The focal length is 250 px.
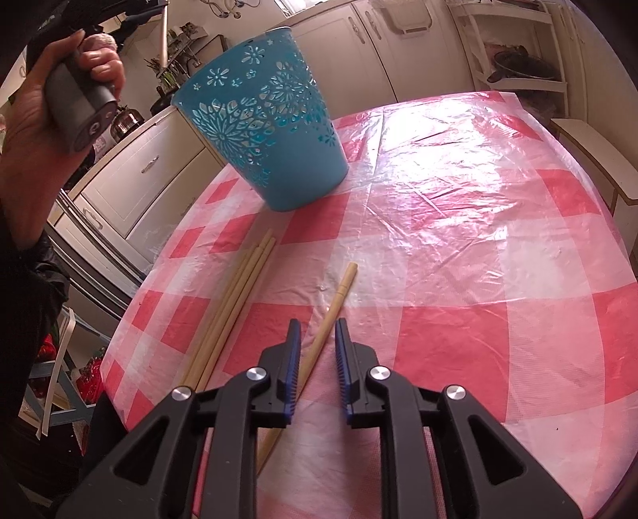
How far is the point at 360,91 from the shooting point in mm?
866

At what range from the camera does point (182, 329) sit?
0.651 feet

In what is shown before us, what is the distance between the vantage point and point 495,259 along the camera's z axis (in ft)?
0.35

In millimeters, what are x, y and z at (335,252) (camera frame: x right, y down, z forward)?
(12, -10, 172)

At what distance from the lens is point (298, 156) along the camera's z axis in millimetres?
191

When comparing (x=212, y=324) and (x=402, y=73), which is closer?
(x=212, y=324)

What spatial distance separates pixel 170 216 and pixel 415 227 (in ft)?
4.20

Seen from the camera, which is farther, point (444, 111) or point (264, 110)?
point (444, 111)

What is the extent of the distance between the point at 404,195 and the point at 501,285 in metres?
0.10

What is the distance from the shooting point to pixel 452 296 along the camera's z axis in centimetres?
11.0

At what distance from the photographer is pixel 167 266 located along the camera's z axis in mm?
302

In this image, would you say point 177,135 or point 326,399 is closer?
point 326,399

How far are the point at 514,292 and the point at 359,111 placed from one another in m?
1.13

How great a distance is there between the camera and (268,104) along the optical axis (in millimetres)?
151

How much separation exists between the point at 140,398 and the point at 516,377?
0.28m

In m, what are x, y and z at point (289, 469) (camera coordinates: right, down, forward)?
(-0.014, 0.097, 0.088)

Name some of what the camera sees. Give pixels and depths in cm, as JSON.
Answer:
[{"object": "teal perforated holder", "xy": [263, 132], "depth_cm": 16.7}, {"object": "red-and-white checked tablecloth", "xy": [479, 240], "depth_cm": 12.0}]

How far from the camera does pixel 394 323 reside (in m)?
0.12
